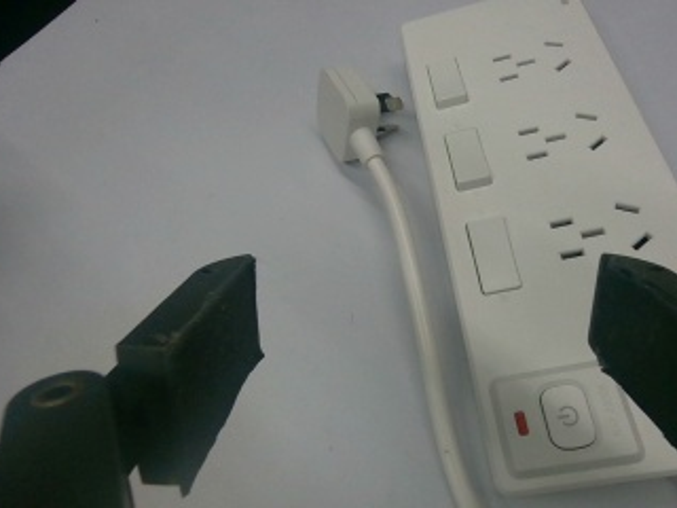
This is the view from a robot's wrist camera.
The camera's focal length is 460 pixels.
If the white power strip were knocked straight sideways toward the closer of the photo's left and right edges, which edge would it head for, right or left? right
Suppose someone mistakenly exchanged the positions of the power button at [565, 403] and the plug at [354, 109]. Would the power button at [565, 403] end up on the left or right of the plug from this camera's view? left
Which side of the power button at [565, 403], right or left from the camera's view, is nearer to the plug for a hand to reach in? left
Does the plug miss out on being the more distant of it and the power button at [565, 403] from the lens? no
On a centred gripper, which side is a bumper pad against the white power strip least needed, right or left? left
